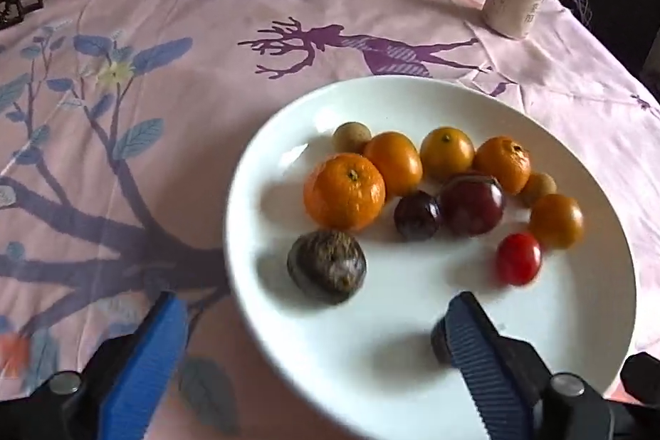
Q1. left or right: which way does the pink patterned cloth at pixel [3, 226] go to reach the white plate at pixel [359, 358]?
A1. right

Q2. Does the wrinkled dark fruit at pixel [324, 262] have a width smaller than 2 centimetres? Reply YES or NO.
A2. NO

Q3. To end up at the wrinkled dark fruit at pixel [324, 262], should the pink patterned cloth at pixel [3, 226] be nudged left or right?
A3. right

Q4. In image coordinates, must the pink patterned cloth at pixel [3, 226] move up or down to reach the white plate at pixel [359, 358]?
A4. down

